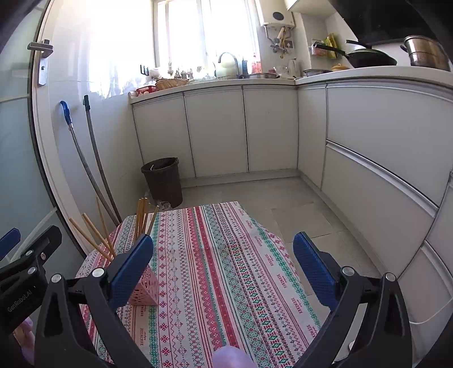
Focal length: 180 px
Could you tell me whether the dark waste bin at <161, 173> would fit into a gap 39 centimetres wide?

Yes.

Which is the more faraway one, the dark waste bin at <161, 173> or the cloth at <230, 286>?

The dark waste bin, by depth.

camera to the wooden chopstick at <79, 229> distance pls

Depth: 9.3 inches.

